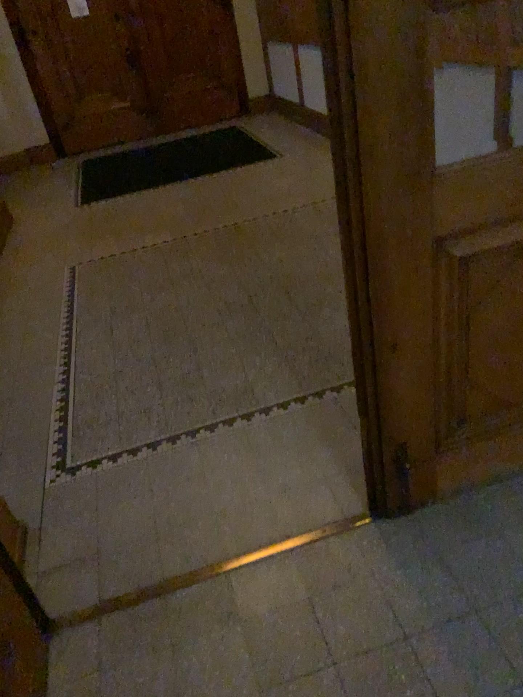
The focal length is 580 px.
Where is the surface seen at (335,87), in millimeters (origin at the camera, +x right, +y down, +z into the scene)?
(156, -528, 1198)

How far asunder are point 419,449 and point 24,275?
11.2 feet

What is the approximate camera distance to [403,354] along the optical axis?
1523mm

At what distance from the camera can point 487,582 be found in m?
1.58

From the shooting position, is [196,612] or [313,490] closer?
[196,612]

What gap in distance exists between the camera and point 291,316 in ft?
9.94

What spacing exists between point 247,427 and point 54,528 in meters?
0.80

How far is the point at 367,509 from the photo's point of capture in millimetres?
1863

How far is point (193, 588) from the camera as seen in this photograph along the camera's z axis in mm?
1727

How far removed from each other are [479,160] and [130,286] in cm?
272

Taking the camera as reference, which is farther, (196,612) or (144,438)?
(144,438)

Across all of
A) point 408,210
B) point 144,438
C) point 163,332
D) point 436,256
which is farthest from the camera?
point 163,332

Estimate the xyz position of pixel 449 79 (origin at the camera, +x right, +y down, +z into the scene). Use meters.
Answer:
(1.22, -1.69, 3.71)

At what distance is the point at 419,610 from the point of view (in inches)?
60.9

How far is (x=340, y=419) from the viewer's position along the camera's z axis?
228 centimetres

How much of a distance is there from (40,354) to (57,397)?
494 mm

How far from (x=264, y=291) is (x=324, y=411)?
3.83 feet

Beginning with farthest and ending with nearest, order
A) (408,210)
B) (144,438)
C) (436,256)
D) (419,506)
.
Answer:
1. (144,438)
2. (419,506)
3. (436,256)
4. (408,210)

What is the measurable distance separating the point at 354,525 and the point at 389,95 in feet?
4.13

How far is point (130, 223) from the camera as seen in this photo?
4863mm

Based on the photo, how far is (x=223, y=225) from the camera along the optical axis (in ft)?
14.4

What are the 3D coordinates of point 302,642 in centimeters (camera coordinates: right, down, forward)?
(11, 80, 152)

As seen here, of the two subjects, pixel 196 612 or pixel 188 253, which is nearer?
pixel 196 612
